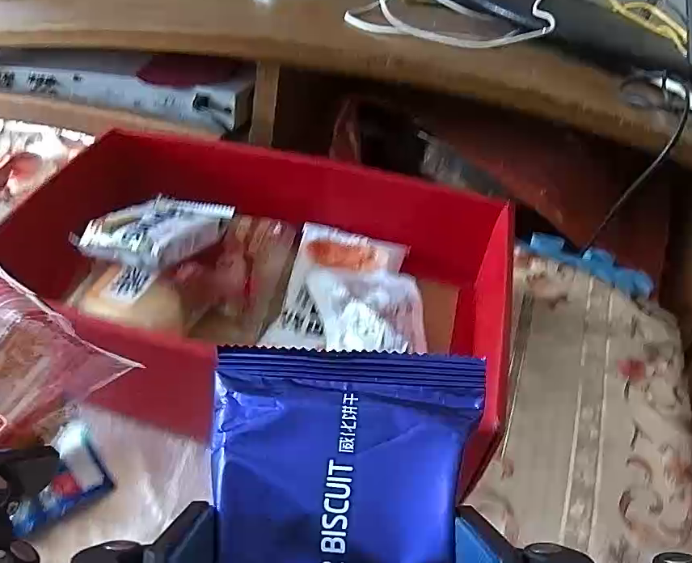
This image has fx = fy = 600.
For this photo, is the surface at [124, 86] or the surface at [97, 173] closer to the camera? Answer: The surface at [97, 173].
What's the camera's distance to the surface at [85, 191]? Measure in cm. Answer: 37.1 centimeters.
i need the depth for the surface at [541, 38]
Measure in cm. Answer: 48.3 centimeters.
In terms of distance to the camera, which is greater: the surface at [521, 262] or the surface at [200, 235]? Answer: The surface at [521, 262].
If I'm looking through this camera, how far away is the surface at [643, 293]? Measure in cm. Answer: 43.8 centimeters.
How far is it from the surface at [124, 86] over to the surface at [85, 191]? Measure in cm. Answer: 16.9 centimeters.
